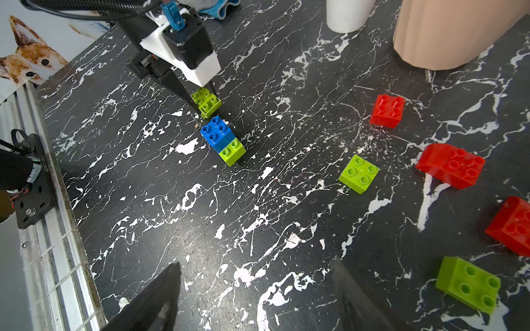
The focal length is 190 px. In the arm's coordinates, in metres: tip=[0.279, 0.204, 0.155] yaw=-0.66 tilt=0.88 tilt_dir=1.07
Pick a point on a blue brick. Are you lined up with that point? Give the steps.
Blue brick: at (216, 131)
Where the gripper would land if lowered straight down: (281, 261)
Gap right in the image ~ -0.072 m
Gap up in the image ~ 0.142 m
Image right, in the arm's axes = (cos(yaw), sin(yaw)) = (cos(-0.66), sin(-0.66)) = (0.790, -0.613)
Image up, in the arm's axes = (-sin(yaw), cos(yaw)) = (0.613, 0.790)
Move = gap right * image right + gap up * image up = -0.072 * (0.790, -0.613) + 0.142 * (0.613, 0.790) = (0.030, 0.156) m
Target = tip + move = (0.279, 0.204) + (0.030, 0.156) = (0.309, 0.360) m
Length of the move = sqrt(0.030**2 + 0.156**2) = 0.159 m
Lined up (within 0.02 m)? 0.159 >= 0.02, so no
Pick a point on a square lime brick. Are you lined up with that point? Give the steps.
Square lime brick: at (359, 173)
Where the gripper would land if lowered straight down: (281, 261)
Gap right in the image ~ 0.098 m
Gap up in the image ~ 0.090 m
Image right, in the arm's axes = (cos(yaw), sin(yaw)) = (cos(-0.66), sin(-0.66)) = (0.790, -0.613)
Image up, in the arm's axes = (-sin(yaw), cos(yaw)) = (0.613, 0.790)
Move = gap right * image right + gap up * image up = 0.098 * (0.790, -0.613) + 0.090 * (0.613, 0.790) = (0.133, 0.011) m
Target = tip + move = (0.279, 0.204) + (0.133, 0.011) = (0.412, 0.215) m
Length of the move = sqrt(0.133**2 + 0.011**2) = 0.133 m
Lined up (within 0.02 m)? 0.133 >= 0.02, so no
